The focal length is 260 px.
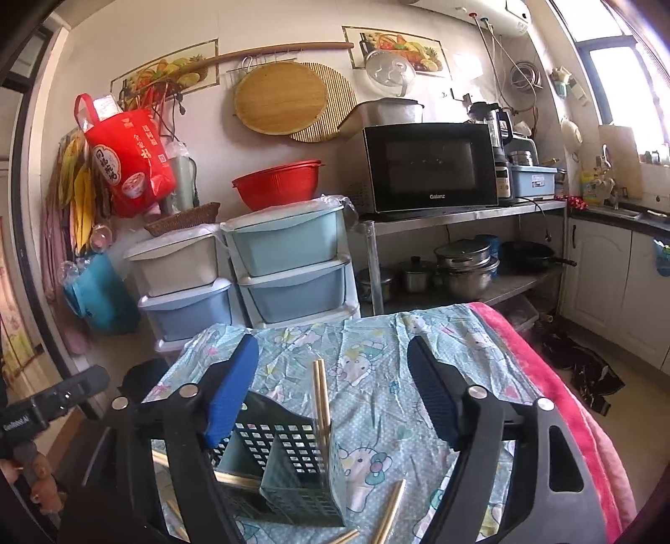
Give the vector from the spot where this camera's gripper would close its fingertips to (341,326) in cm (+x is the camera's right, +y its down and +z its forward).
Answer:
(1.8, 8.5, 47.5)

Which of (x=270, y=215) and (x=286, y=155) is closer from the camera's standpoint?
(x=270, y=215)

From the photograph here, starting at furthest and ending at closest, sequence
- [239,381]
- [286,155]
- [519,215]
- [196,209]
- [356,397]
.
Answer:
[519,215] > [286,155] > [196,209] > [356,397] > [239,381]

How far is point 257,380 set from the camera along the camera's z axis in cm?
45.1

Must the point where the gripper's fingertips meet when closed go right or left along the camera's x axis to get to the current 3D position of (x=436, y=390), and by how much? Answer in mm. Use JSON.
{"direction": "right", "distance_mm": 35}

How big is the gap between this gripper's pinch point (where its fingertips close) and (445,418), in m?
0.072

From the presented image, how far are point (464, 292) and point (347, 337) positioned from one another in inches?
22.00

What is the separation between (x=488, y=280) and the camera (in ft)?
2.768

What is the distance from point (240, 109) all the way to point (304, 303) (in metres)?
0.781

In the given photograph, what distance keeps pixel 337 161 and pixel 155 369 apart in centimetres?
121.7

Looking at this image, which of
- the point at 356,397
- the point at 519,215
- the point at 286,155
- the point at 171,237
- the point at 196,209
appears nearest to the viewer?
the point at 356,397

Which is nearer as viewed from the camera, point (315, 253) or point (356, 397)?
point (356, 397)

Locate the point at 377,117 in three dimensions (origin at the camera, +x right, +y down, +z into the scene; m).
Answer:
(0.130, -0.461, 0.645)

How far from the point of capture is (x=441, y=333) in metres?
0.491

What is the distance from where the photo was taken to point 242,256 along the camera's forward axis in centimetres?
69.7

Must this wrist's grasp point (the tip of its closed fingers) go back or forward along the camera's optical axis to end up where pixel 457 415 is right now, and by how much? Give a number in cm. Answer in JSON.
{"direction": "back", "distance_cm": 6.7}

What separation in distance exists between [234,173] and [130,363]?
1068 millimetres

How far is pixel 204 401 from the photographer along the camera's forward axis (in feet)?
0.228

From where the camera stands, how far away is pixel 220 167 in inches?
34.73

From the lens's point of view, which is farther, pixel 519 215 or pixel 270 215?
pixel 519 215

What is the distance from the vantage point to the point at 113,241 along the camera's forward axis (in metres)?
0.803

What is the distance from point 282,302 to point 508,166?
37.94 inches

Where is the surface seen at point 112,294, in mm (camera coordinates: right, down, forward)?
(-915, 81, 774)

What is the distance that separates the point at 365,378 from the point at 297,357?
0.519 feet

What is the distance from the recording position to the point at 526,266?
39.43 inches

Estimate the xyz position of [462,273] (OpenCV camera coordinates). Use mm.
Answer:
(463, -7, 842)

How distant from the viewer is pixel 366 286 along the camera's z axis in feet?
3.246
